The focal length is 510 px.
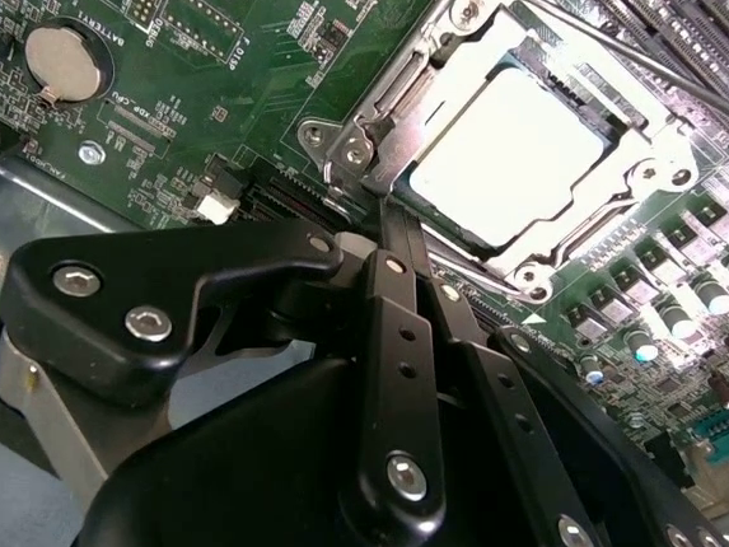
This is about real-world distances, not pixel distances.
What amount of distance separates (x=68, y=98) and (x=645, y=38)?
0.155 m

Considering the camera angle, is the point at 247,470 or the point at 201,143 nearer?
the point at 247,470

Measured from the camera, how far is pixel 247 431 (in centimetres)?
6.8

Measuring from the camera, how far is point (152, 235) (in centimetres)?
8.8

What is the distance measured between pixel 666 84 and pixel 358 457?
130 mm

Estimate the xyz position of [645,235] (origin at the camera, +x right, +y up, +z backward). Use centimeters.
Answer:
(9.0, 1.2, -16.2)

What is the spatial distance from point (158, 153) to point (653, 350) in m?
0.179

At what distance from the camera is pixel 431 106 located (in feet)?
0.440

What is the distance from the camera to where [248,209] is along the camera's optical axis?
155 mm

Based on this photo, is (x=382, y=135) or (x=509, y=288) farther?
(x=509, y=288)

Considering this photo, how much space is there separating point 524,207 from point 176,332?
0.111m

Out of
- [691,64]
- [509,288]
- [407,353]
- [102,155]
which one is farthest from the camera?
[509,288]

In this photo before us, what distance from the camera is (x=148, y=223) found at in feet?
0.549

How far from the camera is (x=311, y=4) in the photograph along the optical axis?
12.7cm

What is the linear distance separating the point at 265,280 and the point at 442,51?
0.076m

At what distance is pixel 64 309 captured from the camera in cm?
6.6

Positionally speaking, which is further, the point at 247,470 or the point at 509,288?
the point at 509,288

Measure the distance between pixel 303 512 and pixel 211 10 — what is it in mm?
122

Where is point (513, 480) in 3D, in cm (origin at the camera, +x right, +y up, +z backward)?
(2.1, -2.9, -7.1)

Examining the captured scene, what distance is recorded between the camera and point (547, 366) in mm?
112

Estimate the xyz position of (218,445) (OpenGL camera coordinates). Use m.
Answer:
(-0.019, -0.022, -0.064)

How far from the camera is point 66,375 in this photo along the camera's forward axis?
68 millimetres

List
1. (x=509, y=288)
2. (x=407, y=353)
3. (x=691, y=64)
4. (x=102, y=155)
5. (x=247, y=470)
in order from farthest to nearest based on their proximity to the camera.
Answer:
(x=509, y=288) > (x=102, y=155) > (x=691, y=64) > (x=407, y=353) > (x=247, y=470)
